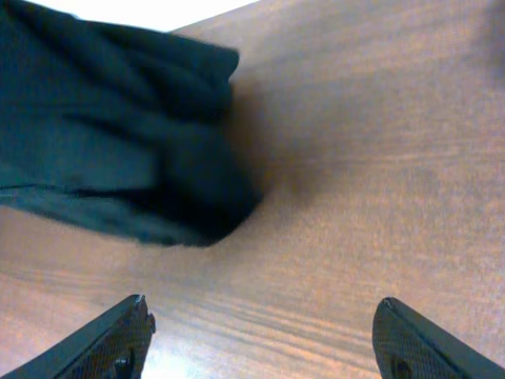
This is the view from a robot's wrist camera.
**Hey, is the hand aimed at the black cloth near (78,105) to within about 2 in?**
no

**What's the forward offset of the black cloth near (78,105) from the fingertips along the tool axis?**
Around 13.5 cm forward.

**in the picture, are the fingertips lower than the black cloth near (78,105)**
Yes.

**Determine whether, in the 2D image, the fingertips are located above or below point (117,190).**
In the 2D image, the fingertips are below point (117,190).

